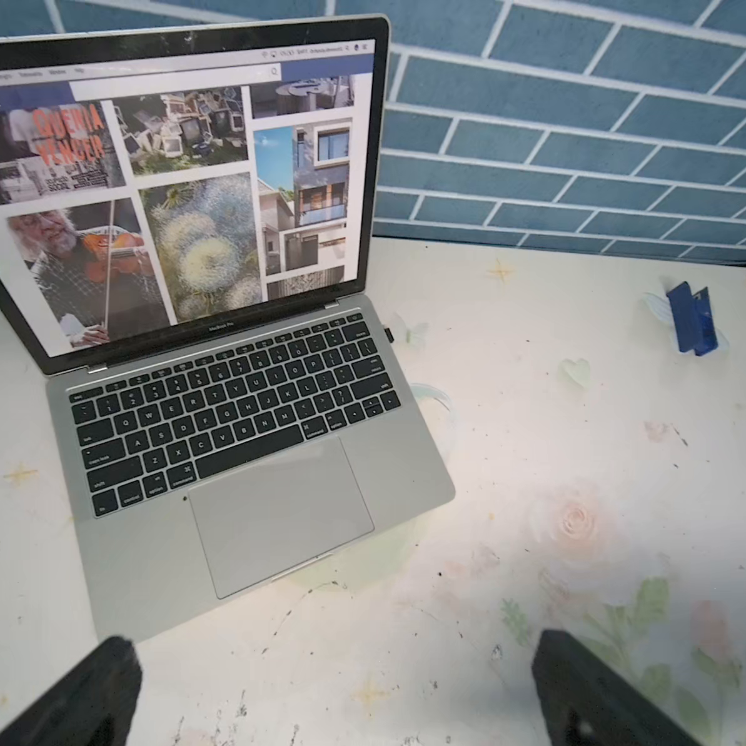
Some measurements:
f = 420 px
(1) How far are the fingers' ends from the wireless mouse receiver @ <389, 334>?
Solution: 36 cm
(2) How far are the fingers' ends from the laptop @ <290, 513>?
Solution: 27 cm
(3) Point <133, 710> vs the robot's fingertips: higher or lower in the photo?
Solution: lower
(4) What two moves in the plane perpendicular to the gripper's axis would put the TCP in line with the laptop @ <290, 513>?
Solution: 4 cm to the left, then 15 cm down
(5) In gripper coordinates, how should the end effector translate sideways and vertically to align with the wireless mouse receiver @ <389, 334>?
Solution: 5 cm to the right, then 5 cm down
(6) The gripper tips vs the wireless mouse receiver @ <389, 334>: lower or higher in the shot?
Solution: lower
